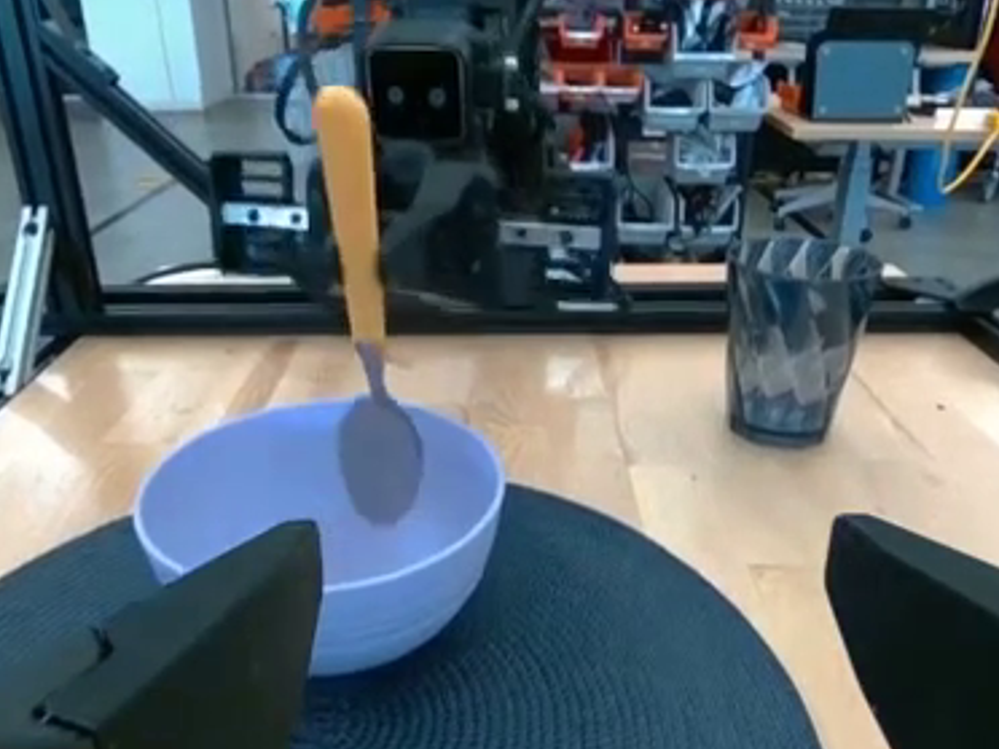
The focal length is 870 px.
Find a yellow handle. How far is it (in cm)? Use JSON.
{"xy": [342, 116], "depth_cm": 27.9}
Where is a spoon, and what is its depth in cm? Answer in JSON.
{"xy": [379, 433], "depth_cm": 41.6}
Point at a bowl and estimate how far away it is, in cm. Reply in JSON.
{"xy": [248, 479], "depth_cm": 40.4}
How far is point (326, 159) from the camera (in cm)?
28.9
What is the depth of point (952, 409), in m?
0.587
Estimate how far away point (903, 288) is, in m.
0.739
